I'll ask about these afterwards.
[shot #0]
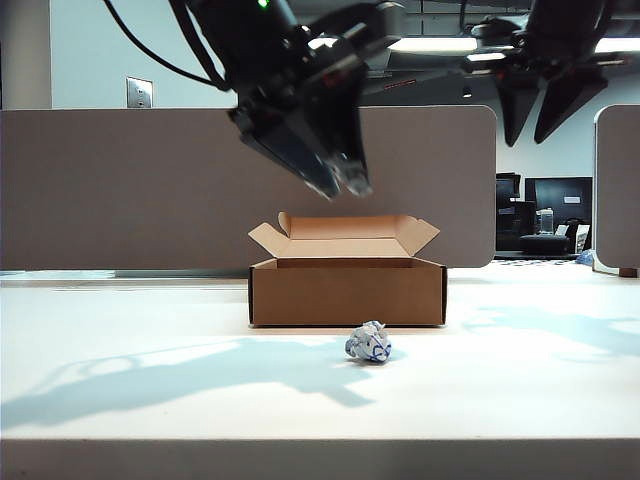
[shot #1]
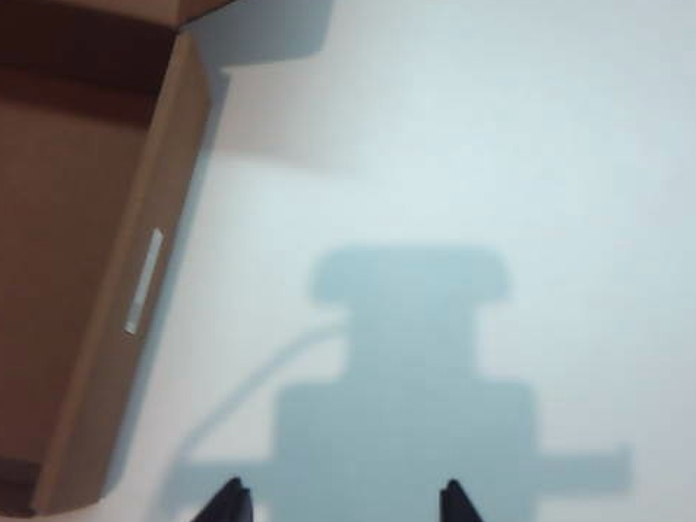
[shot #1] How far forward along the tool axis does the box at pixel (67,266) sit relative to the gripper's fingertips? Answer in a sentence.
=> Looking down the gripper's axis, the fingertips are behind the box at pixel (67,266) by 0.186 meters.
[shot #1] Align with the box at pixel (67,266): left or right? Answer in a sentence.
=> Relative to the gripper, the box at pixel (67,266) is on the left.
